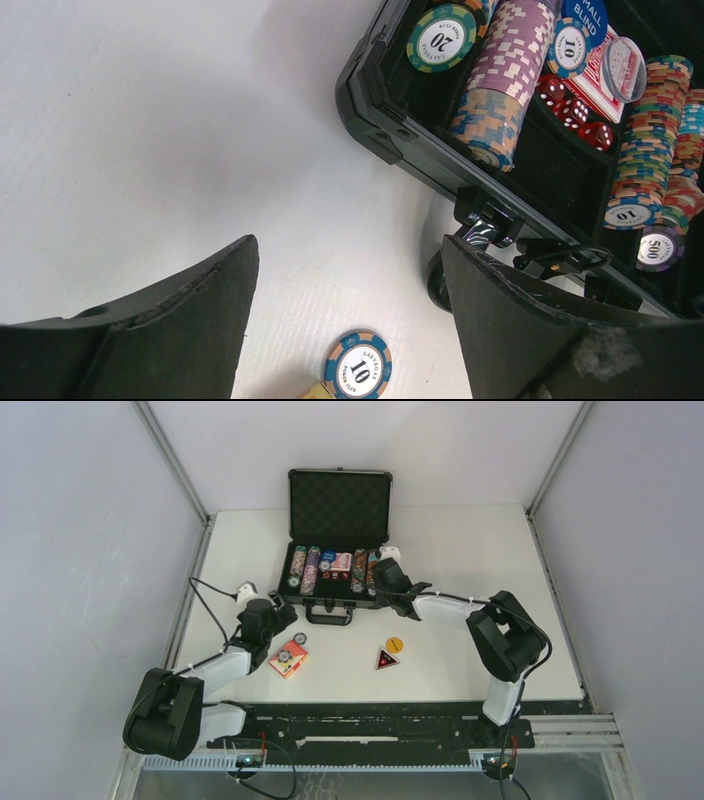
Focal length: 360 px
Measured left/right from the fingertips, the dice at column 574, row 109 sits 160 mm right.
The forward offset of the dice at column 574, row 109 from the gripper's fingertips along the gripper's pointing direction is 131 mm.
